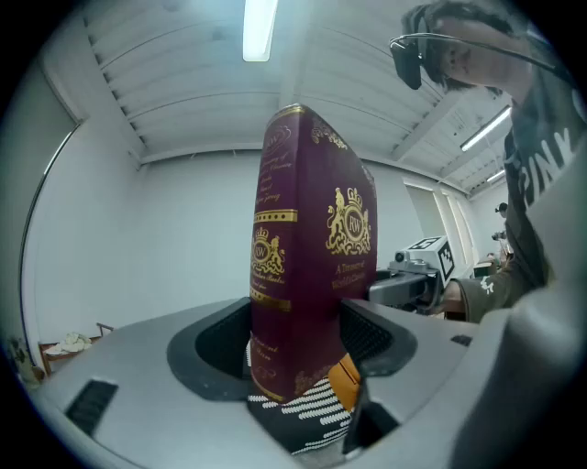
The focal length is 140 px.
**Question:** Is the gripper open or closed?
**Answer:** The gripper is closed around an object.

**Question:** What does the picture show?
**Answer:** A fisheye view from a gripper with a maroon and gold object between its jaws, in a white-walled room with a person at the right.

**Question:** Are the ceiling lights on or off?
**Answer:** They are on.

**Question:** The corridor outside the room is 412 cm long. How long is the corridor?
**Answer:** 412 cm

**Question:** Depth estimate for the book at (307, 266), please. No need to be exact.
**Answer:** approximately 0.1 m

